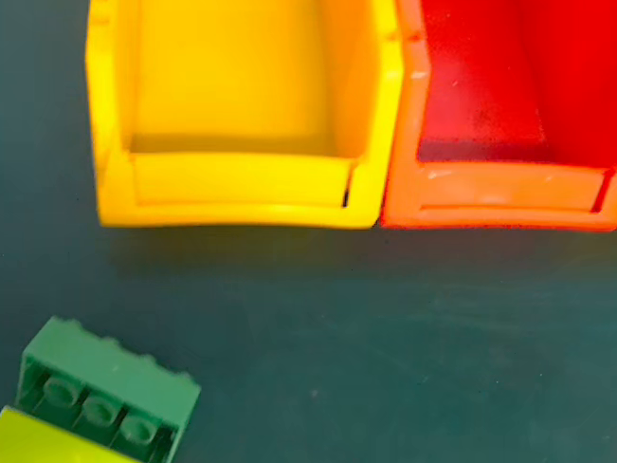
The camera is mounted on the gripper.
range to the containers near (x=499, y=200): 0.283 meters.
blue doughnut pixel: Not in frame.
